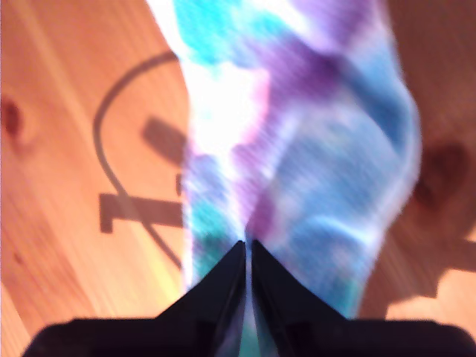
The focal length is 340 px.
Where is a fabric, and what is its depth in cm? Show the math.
Position in the image: (303, 148)
Edge pixels: (183, 167), (419, 136)
Size in the image = √((419 - 183)² + (167 - 136)²) = 238 px
True size ≈ 9.0 cm
Depth = focal length × true size / size in the image = 340 × 9.0 / 238 = 12.9 cm
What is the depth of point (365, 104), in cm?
11.8
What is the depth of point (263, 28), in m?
0.121
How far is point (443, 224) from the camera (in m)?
0.120
